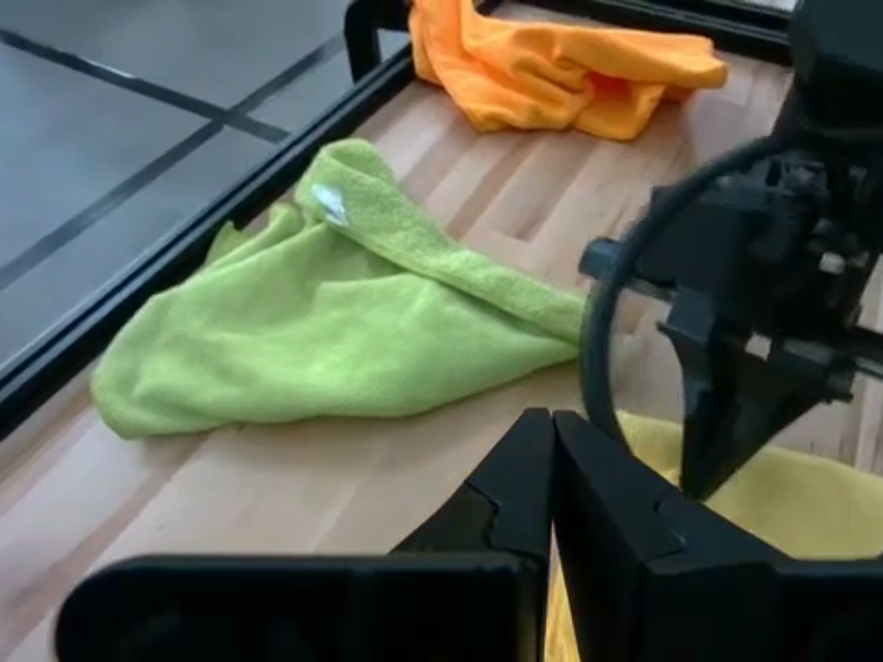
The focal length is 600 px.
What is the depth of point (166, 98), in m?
2.001
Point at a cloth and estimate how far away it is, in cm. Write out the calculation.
Pixel: (532, 74)
Edge pixels: (415, 55), (678, 97)
Apparent span = √((678 - 415)² + (97 - 55)²) = 266 px
Physical span ≈ 22.7 cm
Depth = focal length × physical span / apparent span = 600 × 22.7 / 266 = 51.2 cm
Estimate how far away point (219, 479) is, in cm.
30.3
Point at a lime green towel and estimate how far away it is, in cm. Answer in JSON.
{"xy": [344, 319], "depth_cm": 33.9}
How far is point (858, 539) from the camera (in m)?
0.279
